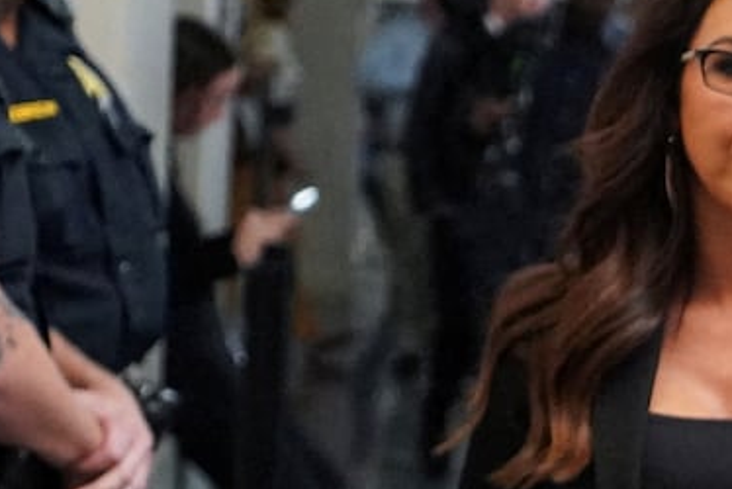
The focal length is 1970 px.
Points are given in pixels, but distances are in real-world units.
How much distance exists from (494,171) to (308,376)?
2.89 metres

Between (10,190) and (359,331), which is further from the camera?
(359,331)

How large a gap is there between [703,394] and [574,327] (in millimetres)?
140

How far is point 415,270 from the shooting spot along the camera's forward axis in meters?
9.36

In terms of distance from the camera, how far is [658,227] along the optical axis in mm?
2032

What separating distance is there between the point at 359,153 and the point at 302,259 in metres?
1.16

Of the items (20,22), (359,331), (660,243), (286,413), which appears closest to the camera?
(660,243)

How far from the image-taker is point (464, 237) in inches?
246

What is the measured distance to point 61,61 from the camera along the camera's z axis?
2797mm

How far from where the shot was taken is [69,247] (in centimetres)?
266

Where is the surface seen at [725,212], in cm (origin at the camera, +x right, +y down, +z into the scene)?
(36, -3, 197)

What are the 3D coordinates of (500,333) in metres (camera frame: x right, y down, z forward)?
(0.14, 0.09, 2.00)

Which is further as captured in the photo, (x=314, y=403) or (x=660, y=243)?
(x=314, y=403)

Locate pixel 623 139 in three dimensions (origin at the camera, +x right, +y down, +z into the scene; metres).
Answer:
(0.27, -0.11, 2.05)

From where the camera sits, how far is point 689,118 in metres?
1.97

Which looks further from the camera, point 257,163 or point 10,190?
point 257,163

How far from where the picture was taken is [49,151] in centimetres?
262

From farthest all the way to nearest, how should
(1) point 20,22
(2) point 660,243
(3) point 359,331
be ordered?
(3) point 359,331 → (1) point 20,22 → (2) point 660,243

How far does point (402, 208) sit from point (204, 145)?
4.99 m

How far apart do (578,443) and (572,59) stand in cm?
381

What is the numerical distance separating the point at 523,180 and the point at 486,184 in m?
0.34

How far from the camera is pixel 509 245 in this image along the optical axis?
5.92 metres

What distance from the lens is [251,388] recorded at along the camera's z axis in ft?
10.4
